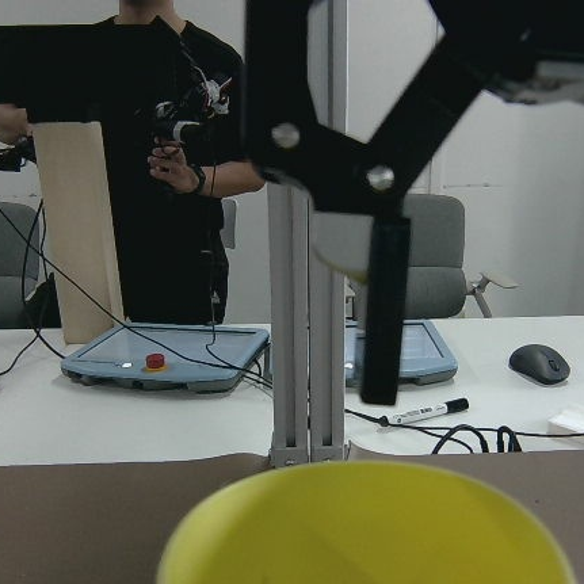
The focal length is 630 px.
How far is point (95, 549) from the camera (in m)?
0.478
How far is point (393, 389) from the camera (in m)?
0.246
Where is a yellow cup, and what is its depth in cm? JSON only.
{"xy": [403, 556], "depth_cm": 15.1}
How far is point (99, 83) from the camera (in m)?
1.062
